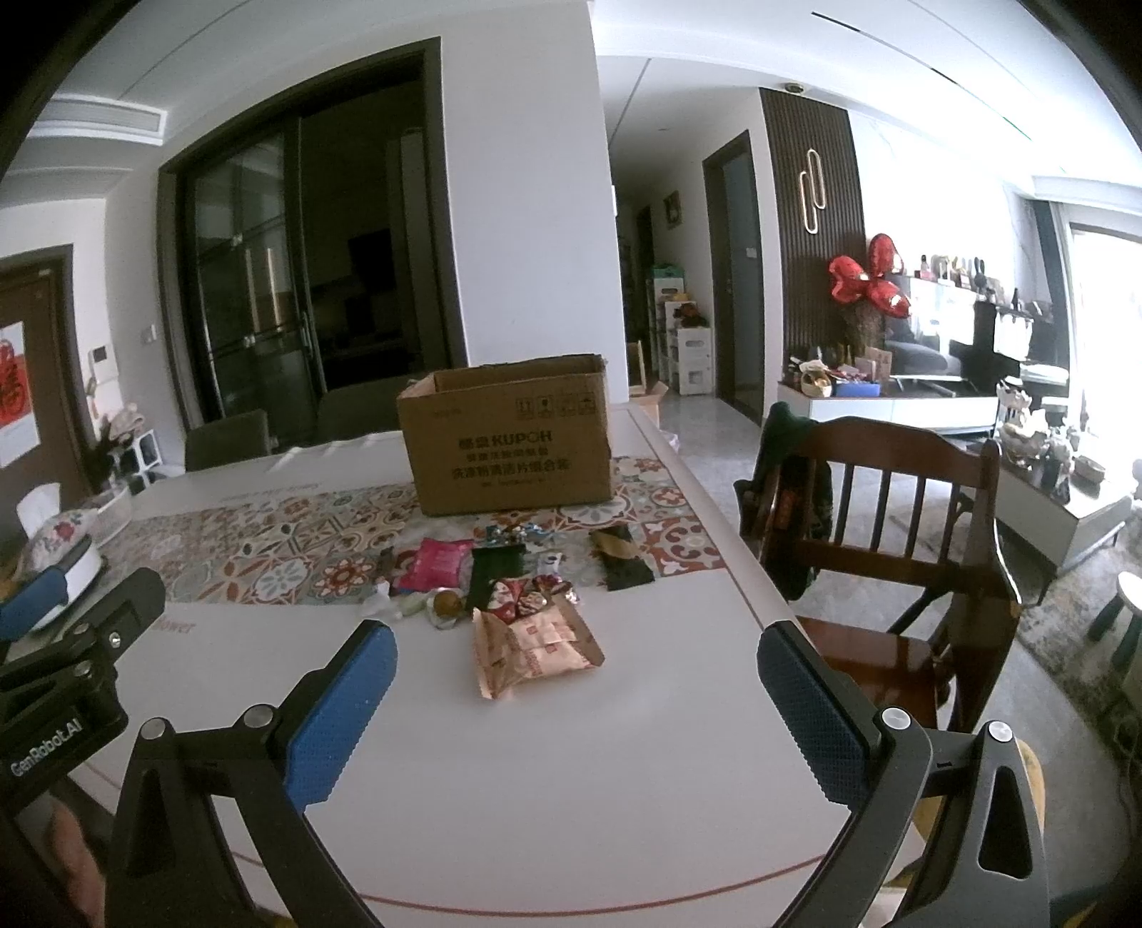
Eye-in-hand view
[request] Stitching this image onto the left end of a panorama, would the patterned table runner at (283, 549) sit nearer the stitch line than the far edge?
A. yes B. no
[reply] B
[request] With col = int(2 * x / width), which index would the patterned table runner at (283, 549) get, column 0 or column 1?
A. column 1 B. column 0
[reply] B
